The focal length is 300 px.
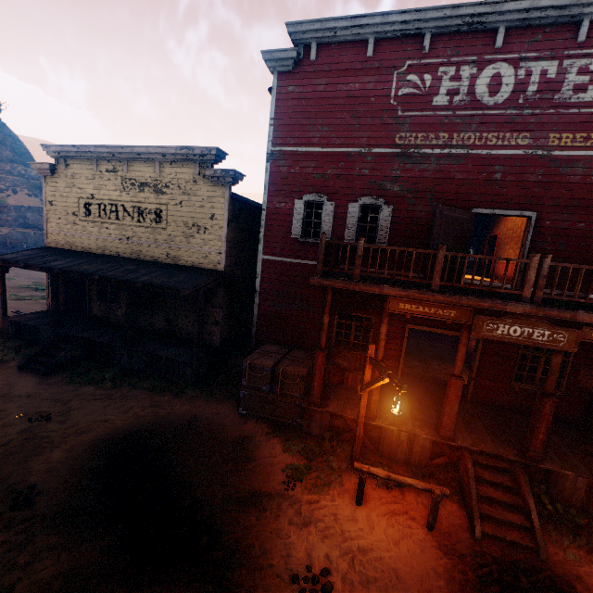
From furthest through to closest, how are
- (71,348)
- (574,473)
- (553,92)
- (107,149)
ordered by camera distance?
(107,149) → (71,348) → (553,92) → (574,473)

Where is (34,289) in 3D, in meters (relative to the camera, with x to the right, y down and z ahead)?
(-20.84, -0.55, 23.61)

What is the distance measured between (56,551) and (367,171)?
1200 cm

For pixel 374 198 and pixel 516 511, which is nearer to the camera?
pixel 516 511

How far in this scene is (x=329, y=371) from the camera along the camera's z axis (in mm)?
10117

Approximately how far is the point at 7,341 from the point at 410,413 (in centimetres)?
1683

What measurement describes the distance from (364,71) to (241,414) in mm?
11985

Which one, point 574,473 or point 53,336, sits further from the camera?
point 53,336

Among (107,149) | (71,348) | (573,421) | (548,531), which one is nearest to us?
(548,531)

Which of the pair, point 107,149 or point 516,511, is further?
point 107,149

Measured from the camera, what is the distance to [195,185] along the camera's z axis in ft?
39.4

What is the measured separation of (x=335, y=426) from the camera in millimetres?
8898

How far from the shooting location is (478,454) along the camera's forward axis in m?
7.57

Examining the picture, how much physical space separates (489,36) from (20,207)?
5176 cm

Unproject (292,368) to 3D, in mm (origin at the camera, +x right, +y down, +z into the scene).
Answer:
(-131, 2255, 9312)

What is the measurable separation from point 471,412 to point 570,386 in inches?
126

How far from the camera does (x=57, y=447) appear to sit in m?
7.43

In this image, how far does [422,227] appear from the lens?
9.92m

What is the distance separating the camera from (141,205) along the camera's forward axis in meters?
12.9

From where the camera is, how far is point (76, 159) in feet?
44.6

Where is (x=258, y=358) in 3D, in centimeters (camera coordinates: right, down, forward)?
(-127, 204, 981)

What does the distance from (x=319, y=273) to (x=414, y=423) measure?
16.5 feet

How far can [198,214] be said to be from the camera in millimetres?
12148
